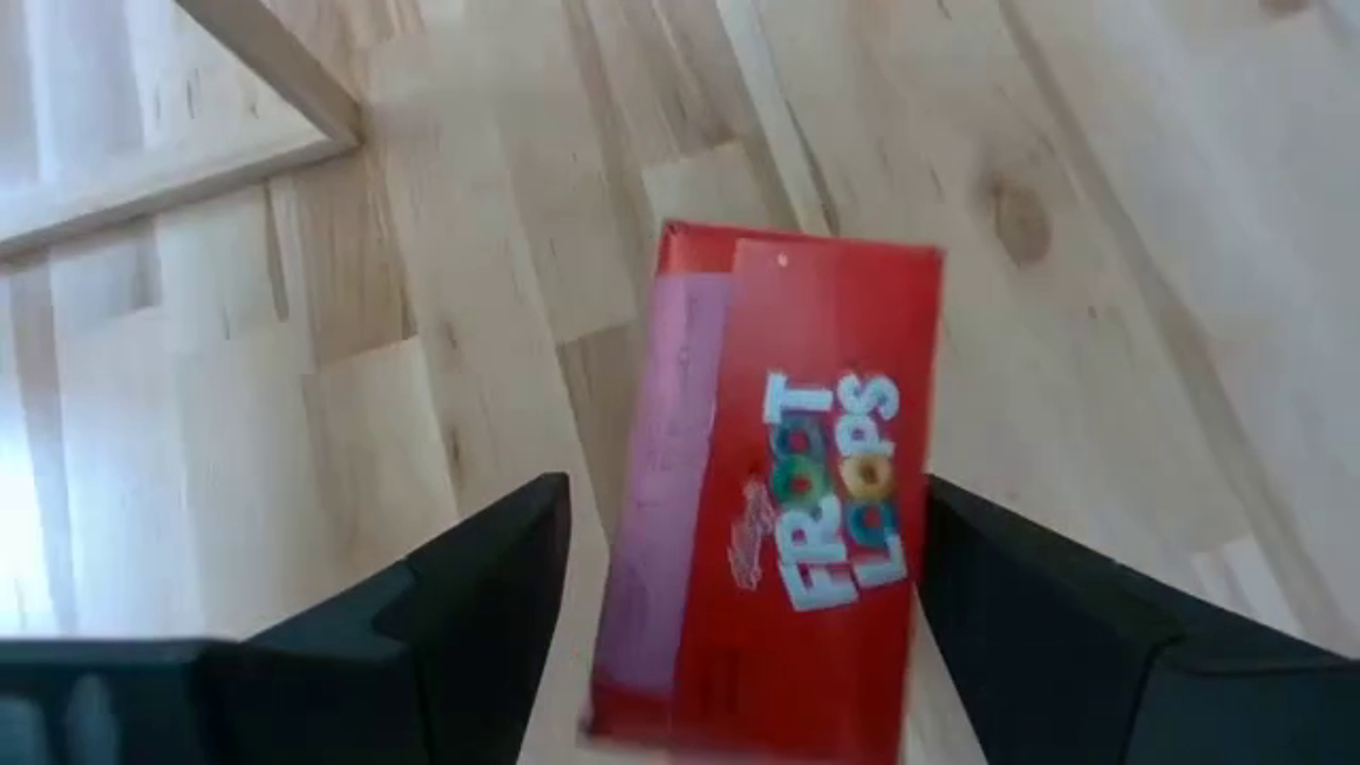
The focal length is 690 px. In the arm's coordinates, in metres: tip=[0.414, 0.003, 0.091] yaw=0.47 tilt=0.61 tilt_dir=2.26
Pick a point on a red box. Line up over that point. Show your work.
Red box: at (753, 644)
Spot straight below the gripper: (748, 507)
Error right in the picture: about 0.002 m
Error up in the picture: about -0.019 m
Picture right, in the arm's axes = (cos(yaw), sin(yaw)) = (cos(0.47), sin(0.47)) = (0.892, 0.453)
Picture up, in the arm's axes = (-sin(yaw), cos(yaw)) = (-0.453, 0.892)
Move = error right * picture right + error up * picture up = 0.002 * (0.892, 0.453) + (-0.019) * (-0.453, 0.892) = (0.010, -0.016) m
Goal = tip + move = (0.414, 0.003) + (0.010, -0.016) = (0.424, -0.013) m
Length of the move = sqrt(0.010^2 + (-0.016)^2) = 0.019 m
Lined up already (within 0.02 m)? 0.019 < 0.02, so yes
